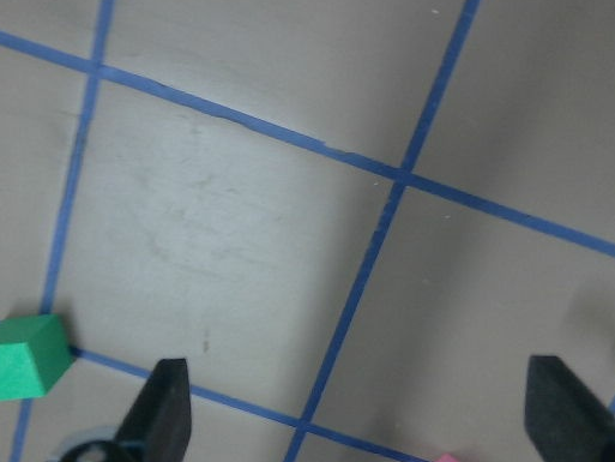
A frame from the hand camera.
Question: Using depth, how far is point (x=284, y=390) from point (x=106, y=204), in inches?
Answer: roughly 8.4 inches

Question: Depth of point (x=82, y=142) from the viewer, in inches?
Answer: Roughly 16.8 inches from the viewpoint.

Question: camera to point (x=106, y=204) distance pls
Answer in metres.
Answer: Its depth is about 0.442 metres.

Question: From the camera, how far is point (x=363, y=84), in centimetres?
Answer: Somewhere near 40.2 centimetres.

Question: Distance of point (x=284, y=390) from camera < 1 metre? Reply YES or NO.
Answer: YES

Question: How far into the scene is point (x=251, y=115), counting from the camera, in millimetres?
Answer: I'd say 414 millimetres.

